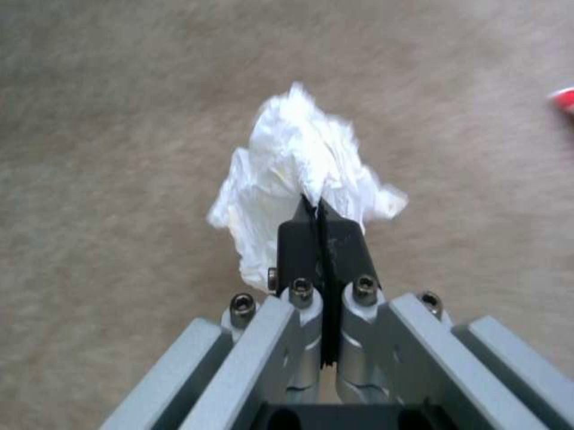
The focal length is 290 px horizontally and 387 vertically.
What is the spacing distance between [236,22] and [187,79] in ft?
0.431

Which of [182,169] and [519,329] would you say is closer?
[519,329]

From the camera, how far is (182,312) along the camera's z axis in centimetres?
20.9

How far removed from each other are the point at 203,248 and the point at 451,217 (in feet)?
0.718

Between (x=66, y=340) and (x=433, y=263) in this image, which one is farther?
(x=433, y=263)

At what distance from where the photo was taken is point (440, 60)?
0.403 meters

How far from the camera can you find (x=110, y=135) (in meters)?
0.306

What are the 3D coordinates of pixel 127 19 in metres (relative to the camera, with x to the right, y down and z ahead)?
(-0.243, -0.222, 0.438)

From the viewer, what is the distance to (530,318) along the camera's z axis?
0.712 feet

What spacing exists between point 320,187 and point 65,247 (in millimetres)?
221

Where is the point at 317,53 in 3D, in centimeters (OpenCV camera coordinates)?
(4.1, -16.7, 40.1)

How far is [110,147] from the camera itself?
0.296 metres

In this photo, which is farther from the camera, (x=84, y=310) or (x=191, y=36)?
(x=191, y=36)

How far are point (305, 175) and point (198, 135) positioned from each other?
0.204 metres

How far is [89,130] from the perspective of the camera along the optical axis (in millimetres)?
308

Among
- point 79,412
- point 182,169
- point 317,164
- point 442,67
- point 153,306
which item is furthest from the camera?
point 442,67

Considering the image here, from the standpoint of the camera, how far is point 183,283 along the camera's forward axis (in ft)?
0.728

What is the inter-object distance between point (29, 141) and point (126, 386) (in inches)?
9.50

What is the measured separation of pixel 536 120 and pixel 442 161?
14.4cm

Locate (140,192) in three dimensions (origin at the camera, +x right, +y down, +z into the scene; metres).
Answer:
(-0.136, -0.015, 0.267)

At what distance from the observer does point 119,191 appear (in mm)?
266

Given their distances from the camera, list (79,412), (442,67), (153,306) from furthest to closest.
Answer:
(442,67), (153,306), (79,412)

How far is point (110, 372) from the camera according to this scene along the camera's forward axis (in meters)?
0.188
